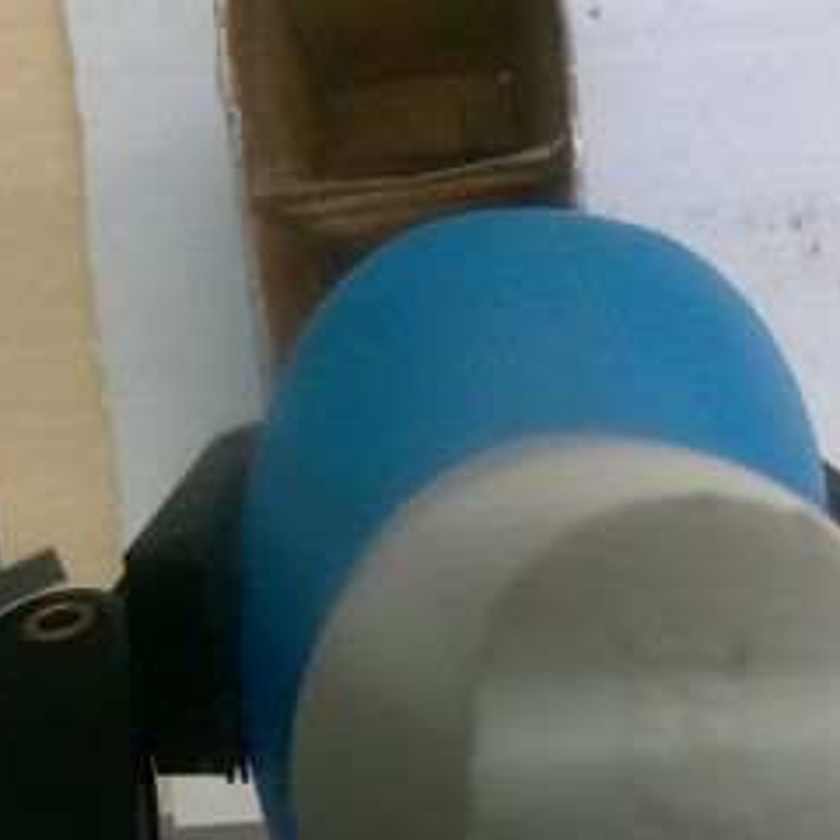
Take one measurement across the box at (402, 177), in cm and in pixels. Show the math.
Physical size ≈ 10.5 cm
Opposite edges: (241, 191), (576, 162)
Size in pixels = √((576 − 241)² + (191 − 162)²) = 336 px
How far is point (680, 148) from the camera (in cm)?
39.1
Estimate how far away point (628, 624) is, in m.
0.060
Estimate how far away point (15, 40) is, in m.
0.420
